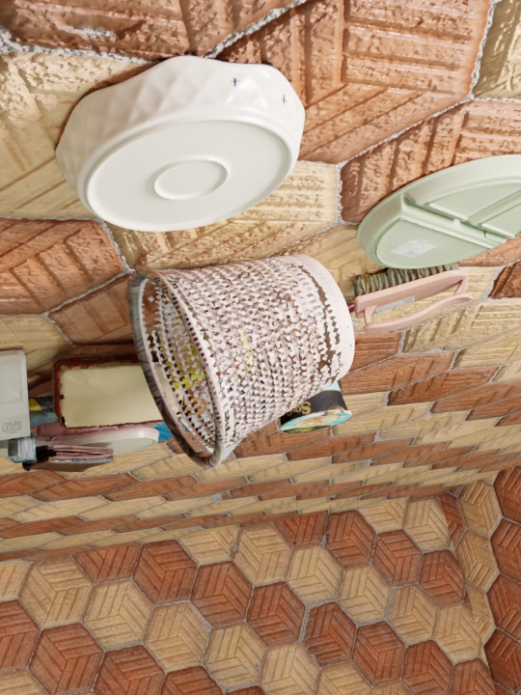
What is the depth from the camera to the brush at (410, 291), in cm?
111.2
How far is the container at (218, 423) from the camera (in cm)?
137.9
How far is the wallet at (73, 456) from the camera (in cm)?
127.4
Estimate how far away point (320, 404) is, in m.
1.27
